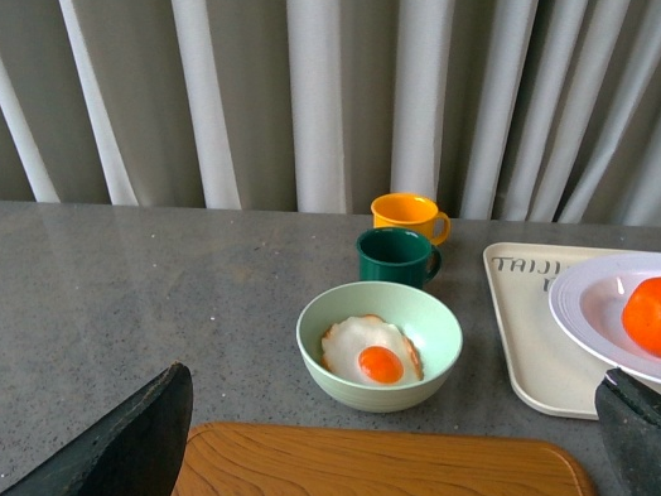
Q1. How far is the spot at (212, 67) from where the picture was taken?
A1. The spot at (212, 67) sits 591mm from the camera.

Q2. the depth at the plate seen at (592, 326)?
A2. The range from the camera to the plate seen at (592, 326) is 466mm.

